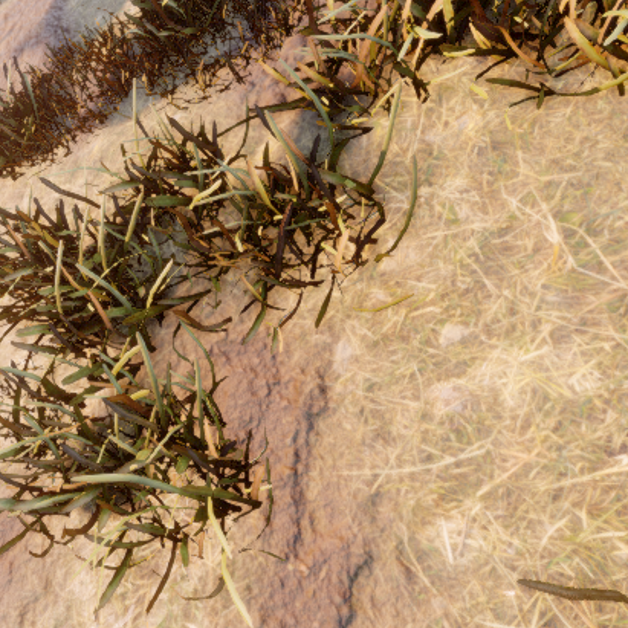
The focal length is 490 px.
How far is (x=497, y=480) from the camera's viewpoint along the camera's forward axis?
345 cm

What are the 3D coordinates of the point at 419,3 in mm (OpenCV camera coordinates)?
(925, -2775, 4250)

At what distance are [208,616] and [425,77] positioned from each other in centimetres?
490

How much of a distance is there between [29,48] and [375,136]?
313 inches

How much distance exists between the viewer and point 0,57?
8815 mm

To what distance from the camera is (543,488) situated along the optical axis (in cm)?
336

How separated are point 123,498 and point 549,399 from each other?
3.47m

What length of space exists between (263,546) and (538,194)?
3.36 metres

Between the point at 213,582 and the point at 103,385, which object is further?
the point at 103,385

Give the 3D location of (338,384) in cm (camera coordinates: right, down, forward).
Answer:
(16, 54, 405)

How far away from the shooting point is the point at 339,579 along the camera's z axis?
353cm

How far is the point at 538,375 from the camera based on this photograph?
3.57 m

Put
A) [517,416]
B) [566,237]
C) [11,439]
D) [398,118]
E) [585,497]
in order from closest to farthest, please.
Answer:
[585,497] < [517,416] < [566,237] < [398,118] < [11,439]

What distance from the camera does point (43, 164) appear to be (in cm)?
687

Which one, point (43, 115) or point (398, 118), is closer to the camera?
point (398, 118)

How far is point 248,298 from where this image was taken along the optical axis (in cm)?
465

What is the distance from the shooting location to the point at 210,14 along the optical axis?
18.7ft

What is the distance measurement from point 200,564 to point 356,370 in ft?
6.23

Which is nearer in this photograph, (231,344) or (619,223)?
(619,223)

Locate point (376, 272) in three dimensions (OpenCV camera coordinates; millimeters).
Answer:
(503, -370, 4246)

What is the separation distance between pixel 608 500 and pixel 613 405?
55 centimetres

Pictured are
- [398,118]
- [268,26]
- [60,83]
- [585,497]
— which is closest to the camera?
[585,497]

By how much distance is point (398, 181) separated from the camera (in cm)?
444
